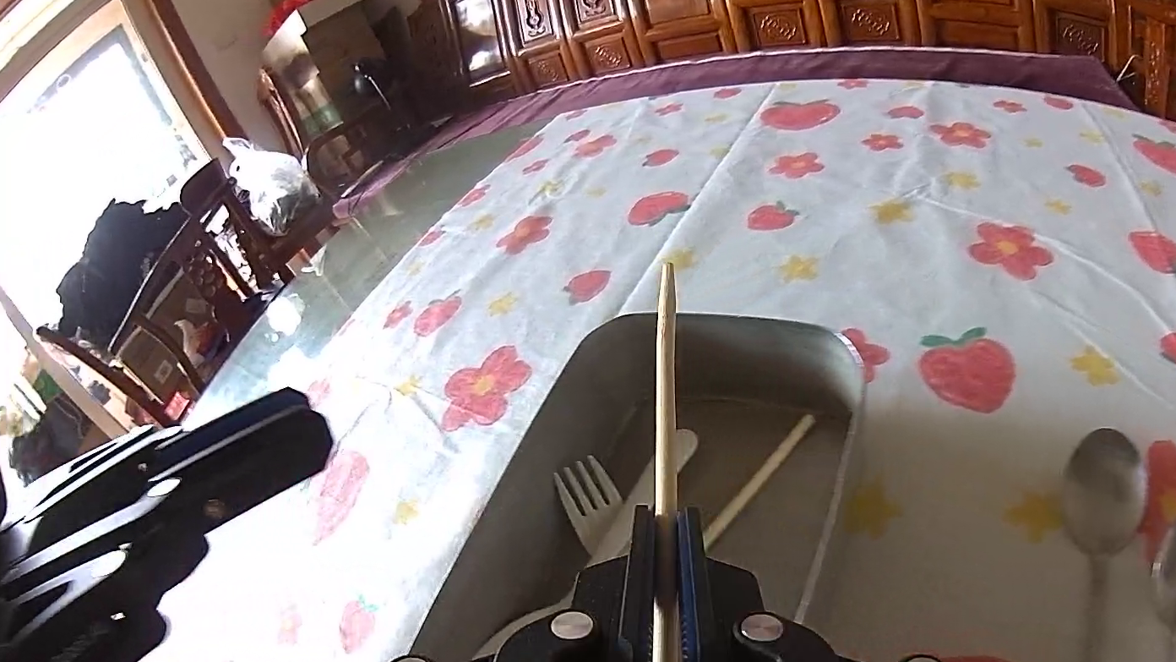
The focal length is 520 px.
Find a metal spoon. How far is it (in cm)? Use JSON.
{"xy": [1102, 476], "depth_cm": 15.1}
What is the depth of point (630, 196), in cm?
42.5
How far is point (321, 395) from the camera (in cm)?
39.1
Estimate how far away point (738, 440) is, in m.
0.233
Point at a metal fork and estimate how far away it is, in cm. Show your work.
Position in the image: (590, 495)
Endpoints: (571, 466), (607, 529)
Apparent size = √((607 - 571)² + (529 - 466)²) = 73 px
Real size ≈ 3.1 cm
Depth = focal length · real size / apparent size = 520 · 3.1 / 73 = 22.1 cm
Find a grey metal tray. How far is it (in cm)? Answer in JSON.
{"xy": [750, 377], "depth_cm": 22.9}
